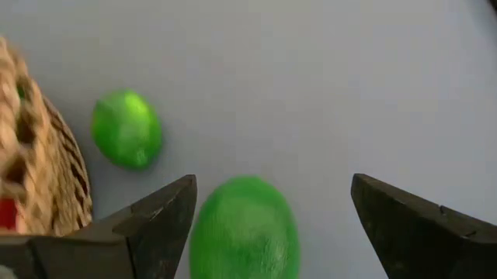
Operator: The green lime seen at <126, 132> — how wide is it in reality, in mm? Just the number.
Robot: 61
